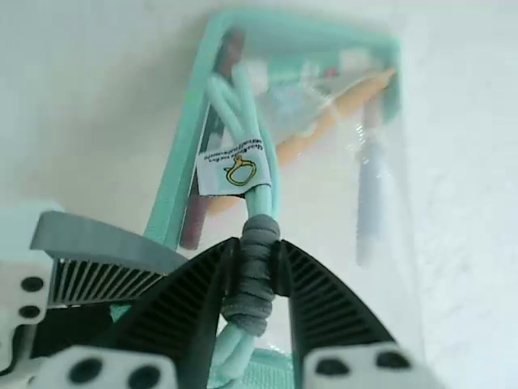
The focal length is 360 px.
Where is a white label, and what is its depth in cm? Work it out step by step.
Location: (231, 170)
Endpoints: (226, 148), (237, 194)
Size in the image = sqrt((237 - 226)^2 + (194 - 148)^2) = 47 px
Actual size ≈ 2.1 cm
Distance = focal length * actual size / size in the image = 360 * 2.1 / 47 = 16.1 cm
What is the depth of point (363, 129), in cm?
27.0
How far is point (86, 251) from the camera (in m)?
0.11
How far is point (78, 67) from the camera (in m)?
0.23
